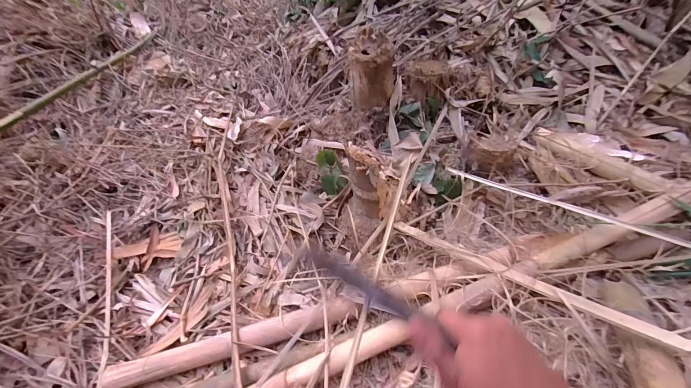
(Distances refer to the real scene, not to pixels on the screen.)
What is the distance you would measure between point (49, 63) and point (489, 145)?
2.137m

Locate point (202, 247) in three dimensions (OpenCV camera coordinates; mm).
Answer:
(-396, 148, 910)

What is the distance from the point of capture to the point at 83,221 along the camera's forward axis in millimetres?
983

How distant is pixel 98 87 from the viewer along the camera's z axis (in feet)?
5.135

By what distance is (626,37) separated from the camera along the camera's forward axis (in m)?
1.005

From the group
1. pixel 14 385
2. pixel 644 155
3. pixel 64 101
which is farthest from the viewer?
pixel 64 101

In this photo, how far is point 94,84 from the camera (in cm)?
156.6

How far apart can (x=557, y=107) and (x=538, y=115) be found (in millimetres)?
63

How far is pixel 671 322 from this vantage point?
0.587 metres

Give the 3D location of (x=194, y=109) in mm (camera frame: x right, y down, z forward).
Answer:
(-653, -366, 1421)

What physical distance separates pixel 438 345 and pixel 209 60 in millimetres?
2119

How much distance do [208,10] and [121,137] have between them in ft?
5.187

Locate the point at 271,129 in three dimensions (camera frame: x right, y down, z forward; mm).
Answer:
(-275, -242, 1225)

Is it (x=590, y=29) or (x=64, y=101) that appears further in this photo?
(x=64, y=101)

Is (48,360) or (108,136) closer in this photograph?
(48,360)

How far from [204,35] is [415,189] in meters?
2.030

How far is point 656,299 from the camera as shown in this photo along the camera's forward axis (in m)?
0.625

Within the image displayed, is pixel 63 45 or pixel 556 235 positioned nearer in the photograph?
pixel 556 235

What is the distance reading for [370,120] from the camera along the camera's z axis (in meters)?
0.962

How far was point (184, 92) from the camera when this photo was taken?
163.5 centimetres

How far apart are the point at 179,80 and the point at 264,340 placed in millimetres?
1494

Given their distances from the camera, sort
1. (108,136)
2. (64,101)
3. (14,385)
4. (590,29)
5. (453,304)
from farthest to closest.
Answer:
(64,101)
(108,136)
(590,29)
(14,385)
(453,304)

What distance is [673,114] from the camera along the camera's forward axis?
845mm
